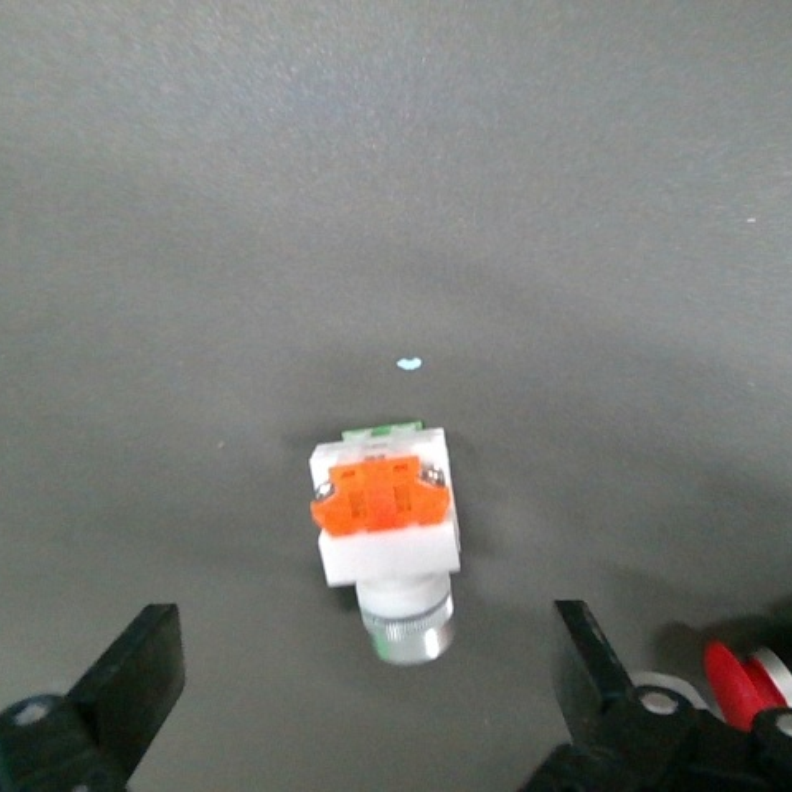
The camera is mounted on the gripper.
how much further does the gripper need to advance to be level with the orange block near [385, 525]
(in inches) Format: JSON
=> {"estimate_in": 0.3}
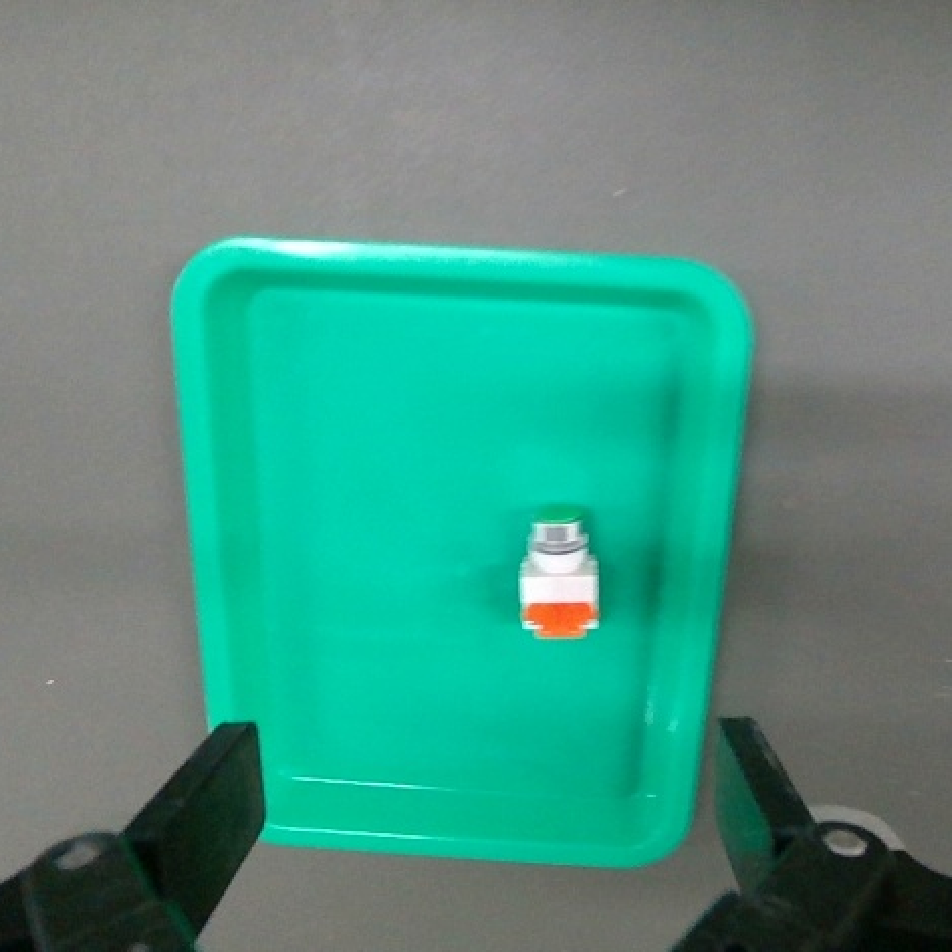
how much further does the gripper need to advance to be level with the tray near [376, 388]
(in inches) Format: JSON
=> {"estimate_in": 9.1}
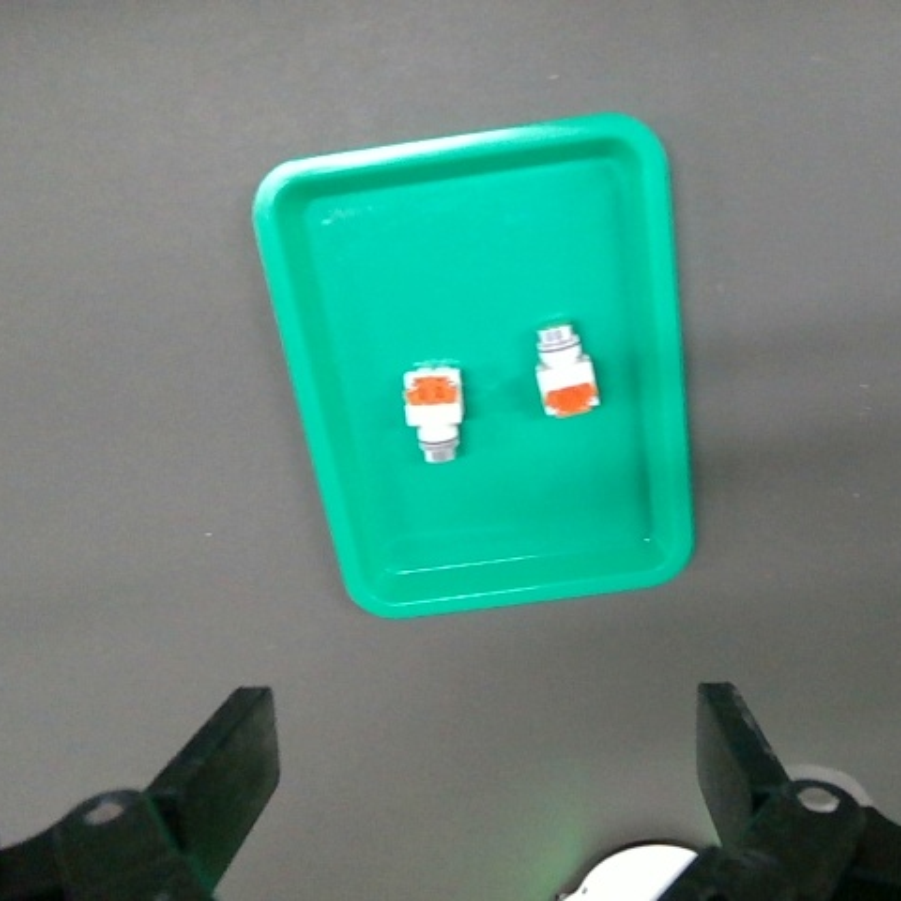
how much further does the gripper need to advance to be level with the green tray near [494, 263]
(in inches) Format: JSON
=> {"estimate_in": 13.7}
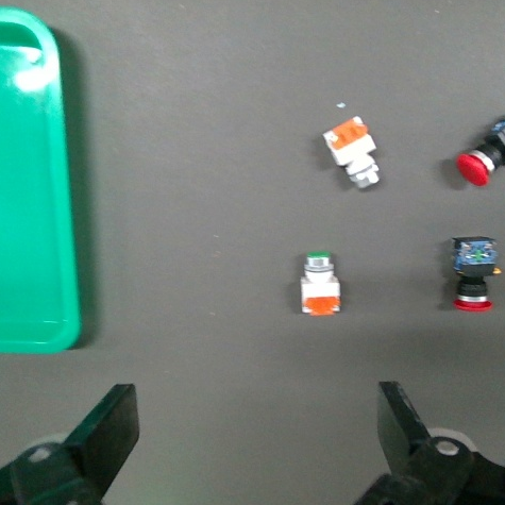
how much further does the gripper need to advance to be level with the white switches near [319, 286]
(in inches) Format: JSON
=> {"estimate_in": 10.1}
